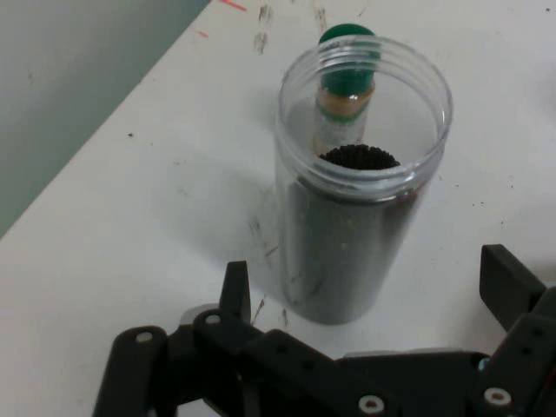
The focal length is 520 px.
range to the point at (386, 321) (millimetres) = 322
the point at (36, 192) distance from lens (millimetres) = 547
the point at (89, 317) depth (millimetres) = 323
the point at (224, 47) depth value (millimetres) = 416
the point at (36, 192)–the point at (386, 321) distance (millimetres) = 397
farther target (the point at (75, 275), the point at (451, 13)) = point at (451, 13)
